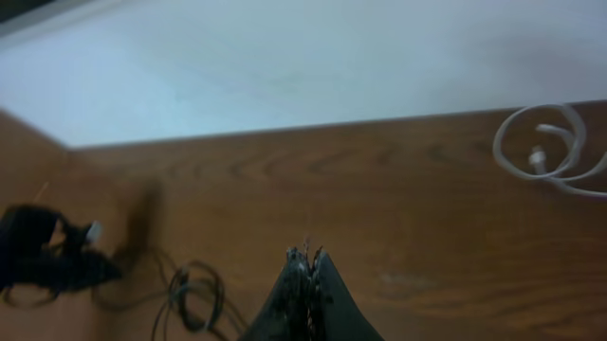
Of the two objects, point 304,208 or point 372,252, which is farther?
point 304,208

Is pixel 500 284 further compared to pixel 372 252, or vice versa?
pixel 372 252

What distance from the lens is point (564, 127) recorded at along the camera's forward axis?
0.48 metres

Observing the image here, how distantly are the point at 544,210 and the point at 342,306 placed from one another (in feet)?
1.67

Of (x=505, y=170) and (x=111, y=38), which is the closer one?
(x=505, y=170)

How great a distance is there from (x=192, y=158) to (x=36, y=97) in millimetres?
441

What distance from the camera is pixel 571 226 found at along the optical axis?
0.42m

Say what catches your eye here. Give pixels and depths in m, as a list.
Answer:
- pale wall (284, 57): 0.526 m

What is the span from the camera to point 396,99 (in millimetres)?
566

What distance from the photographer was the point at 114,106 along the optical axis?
75.9 cm

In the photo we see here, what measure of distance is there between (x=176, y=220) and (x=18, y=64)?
0.49 meters

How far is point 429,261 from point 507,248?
10.7cm

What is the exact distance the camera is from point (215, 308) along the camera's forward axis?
55.4cm

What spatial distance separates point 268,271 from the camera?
0.55 m

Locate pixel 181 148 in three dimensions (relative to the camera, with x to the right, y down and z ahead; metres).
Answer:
(-0.317, -0.055, 0.819)

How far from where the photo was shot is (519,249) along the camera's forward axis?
426 millimetres

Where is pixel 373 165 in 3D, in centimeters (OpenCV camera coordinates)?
(13.7, -0.7, 58.0)

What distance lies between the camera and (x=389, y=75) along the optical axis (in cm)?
51.8
